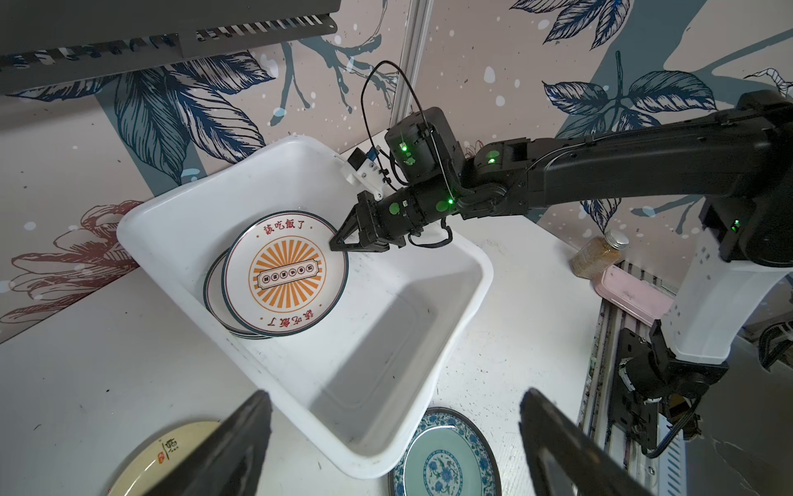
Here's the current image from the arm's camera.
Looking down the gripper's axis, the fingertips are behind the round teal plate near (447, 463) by 0.15 meters.
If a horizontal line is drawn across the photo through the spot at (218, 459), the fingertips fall above it.
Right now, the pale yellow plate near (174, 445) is 0.40 meters from the gripper tips.
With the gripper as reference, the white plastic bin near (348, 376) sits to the left.
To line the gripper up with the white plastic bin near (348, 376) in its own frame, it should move 0.07 meters left and 0.27 meters down.
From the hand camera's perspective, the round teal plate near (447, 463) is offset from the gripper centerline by 0.34 meters down.
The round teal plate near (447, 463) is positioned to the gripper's right.
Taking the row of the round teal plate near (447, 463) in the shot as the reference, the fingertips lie above it.
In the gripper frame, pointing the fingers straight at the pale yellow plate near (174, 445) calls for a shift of 0.26 meters left and 0.27 meters down.
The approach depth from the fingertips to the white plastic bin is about 0.23 meters.
